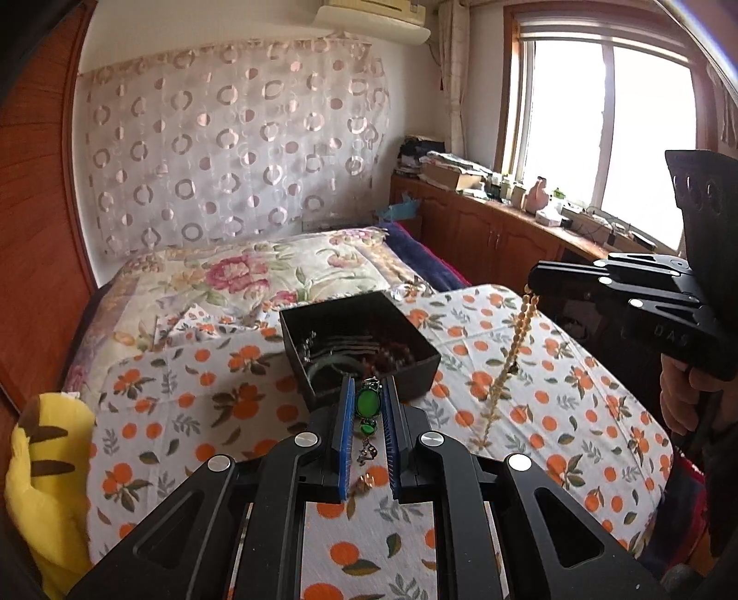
- Estimate, in the real 3D scene, the distance from the orange-print cloth located at column 554, row 416 to the green pendant located at column 368, row 403.
[A] 0.28 metres
[B] 0.19 metres
[C] 0.12 metres
[D] 0.43 metres
- A
- What is the depth value of the orange-print cloth located at column 554, row 416?
[A] 0.15 metres
[B] 0.49 metres
[C] 0.27 metres
- C
- Give an estimate of the distance between point column 558, row 223 and point column 250, row 333.
[A] 7.48 metres
[B] 1.57 metres
[C] 4.45 metres
[D] 2.65 metres
- B
- Distance of point column 580, row 308 relative to point column 163, row 463?
[A] 1.21 metres
[B] 0.78 metres
[C] 1.88 metres
[D] 0.51 metres
- C
- Compute the depth of the green pendant located at column 368, row 403 in camera coordinates.
[A] 0.11 metres
[B] 0.06 metres
[C] 0.03 metres
- A
- camera to point column 186, row 200 distance pls
[A] 0.96 metres
[B] 2.49 metres
[C] 1.55 metres
- C
- Depth to point column 250, row 333, please.
[A] 0.09 metres
[B] 0.35 metres
[C] 0.04 metres
[D] 0.18 metres
- B
- Point column 163, row 463 vs point column 558, row 223: is the first one farther from the camera?
[A] Yes
[B] No
- B
